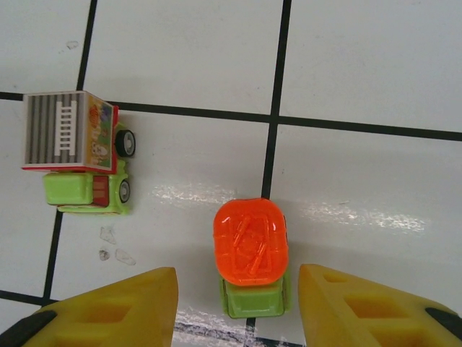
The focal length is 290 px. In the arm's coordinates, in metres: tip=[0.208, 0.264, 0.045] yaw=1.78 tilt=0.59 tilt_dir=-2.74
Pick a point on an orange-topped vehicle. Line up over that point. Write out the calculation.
Orange-topped vehicle: pixel (249, 227)
Spot straight below the gripper: (237, 280)
Error right in the picture ≈ 0.005 m
Error up in the picture ≈ 0.017 m
Picture right, in the arm's axes = (cos(yaw), sin(yaw)) = (cos(1.78), sin(1.78)) = (-0.208, 0.978)
Picture up, in the arm's axes = (-sin(yaw), cos(yaw)) = (-0.978, -0.208)
Move = error right × picture right + error up × picture up = 0.005 × (-0.208, 0.978) + 0.017 × (-0.978, -0.208) = (-0.018, 0.001) m
New position = tip + move = (0.208, 0.264) + (-0.018, 0.001) = (0.190, 0.265) m
Length of the move = √((-0.018)² + 0.001²) = 0.018 m
Lined up before moving (within 0.02 m)? 0.018 < 0.02, so yes
